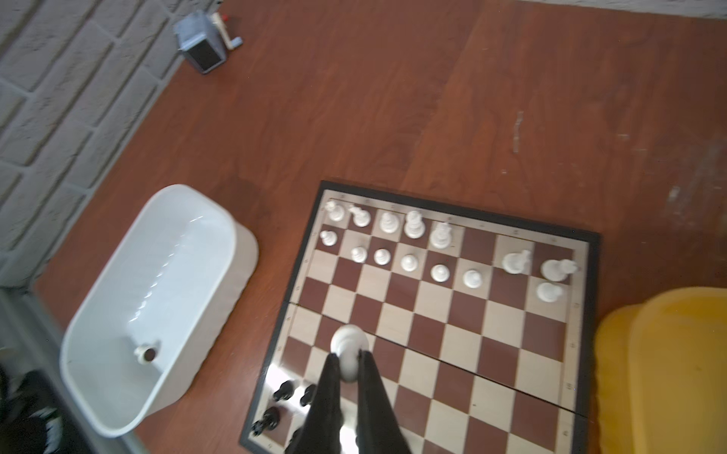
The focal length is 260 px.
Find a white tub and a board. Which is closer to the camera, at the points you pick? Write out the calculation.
White tub: pixel (167, 287), depth ≈ 37.0 cm
Board: pixel (483, 355), depth ≈ 23.3 cm
Depths: 23.3 < 37.0
Answer: board
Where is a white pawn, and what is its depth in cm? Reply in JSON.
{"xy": [415, 227], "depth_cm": 25.4}
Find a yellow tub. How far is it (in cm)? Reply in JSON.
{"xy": [642, 429], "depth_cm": 15.8}
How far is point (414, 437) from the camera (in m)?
0.230
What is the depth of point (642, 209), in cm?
24.5
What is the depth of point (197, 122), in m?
0.456
